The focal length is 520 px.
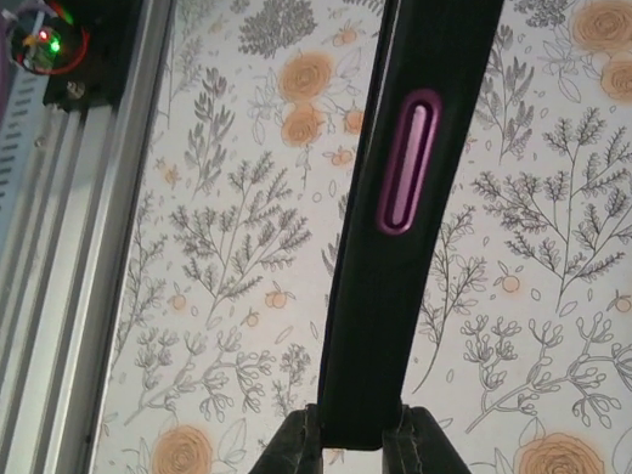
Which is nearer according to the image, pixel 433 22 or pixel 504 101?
pixel 433 22

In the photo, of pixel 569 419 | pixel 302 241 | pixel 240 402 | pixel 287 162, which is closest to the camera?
pixel 569 419

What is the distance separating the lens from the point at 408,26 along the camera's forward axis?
0.199 ft

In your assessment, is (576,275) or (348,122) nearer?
(576,275)

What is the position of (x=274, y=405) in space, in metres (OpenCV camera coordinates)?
(-0.023, 0.095, 0.293)

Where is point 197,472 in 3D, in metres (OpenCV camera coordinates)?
(-0.067, 0.133, 0.295)

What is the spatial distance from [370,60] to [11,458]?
1.145ft

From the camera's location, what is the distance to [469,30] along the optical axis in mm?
60

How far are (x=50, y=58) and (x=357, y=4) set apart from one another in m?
0.256

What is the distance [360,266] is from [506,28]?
31.6cm

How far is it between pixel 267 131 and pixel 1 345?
23.7 centimetres

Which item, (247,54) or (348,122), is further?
(247,54)

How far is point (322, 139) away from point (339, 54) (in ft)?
0.225

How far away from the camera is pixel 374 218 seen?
0.227ft

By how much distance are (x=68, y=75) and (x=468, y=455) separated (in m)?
0.410

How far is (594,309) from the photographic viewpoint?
25.3cm

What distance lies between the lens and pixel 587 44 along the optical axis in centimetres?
30.8

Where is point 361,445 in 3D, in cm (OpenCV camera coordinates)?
(0.7, 3.2, 7.9)

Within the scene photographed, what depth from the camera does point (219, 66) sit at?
406mm

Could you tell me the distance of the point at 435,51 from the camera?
0.061 meters

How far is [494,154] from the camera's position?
0.303 meters

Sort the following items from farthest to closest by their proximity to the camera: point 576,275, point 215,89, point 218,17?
point 218,17 > point 215,89 > point 576,275

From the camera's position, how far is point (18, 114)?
0.459 meters
